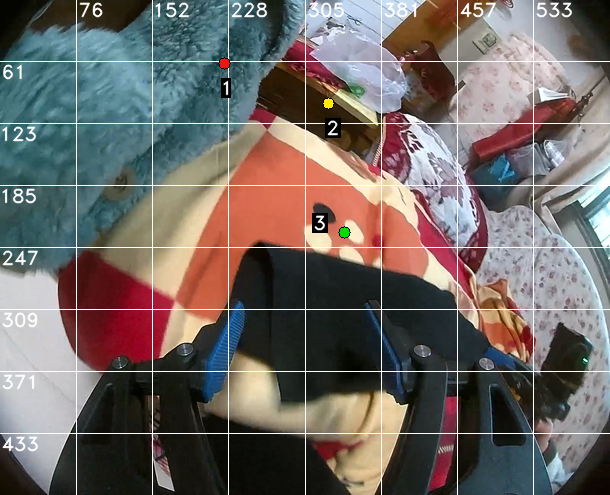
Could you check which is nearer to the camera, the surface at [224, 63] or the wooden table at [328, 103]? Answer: the surface at [224, 63]
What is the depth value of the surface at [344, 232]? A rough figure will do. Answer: roughly 11 inches
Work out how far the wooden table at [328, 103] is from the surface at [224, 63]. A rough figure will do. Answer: roughly 22 inches
